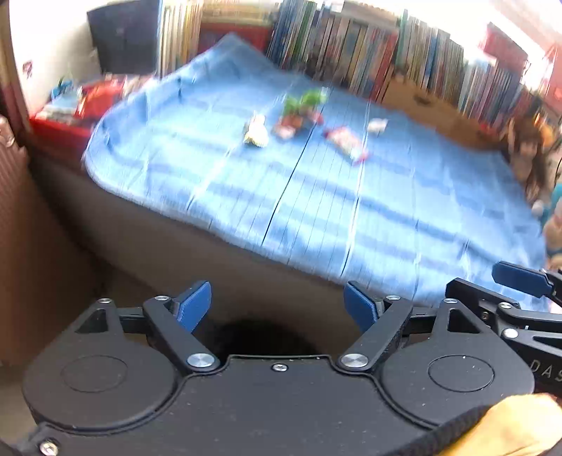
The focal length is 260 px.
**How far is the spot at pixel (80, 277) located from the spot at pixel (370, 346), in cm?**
about 91.9 cm

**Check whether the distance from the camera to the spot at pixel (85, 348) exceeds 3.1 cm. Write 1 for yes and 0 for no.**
1

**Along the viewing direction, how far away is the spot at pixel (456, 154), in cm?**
about 59.6 cm

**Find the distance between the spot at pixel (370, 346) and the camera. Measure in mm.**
about 65 mm

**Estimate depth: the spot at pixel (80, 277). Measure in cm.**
about 66.8 cm

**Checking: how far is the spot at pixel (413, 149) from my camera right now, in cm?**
about 53.9 cm

